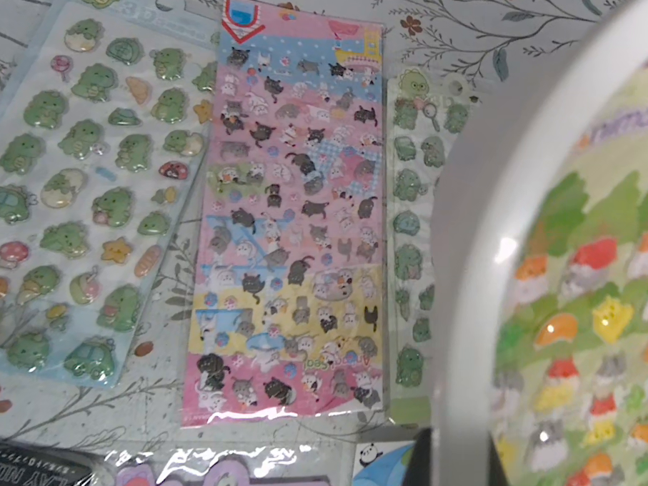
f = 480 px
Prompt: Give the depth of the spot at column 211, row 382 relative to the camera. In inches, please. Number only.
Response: 10.3

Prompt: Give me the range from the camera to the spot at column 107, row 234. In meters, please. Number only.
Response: 0.271

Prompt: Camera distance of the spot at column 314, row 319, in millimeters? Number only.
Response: 270

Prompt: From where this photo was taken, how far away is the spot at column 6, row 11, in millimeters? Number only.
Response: 288

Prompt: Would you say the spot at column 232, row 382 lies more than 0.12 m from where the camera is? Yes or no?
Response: Yes.

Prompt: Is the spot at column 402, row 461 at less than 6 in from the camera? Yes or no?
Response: No.

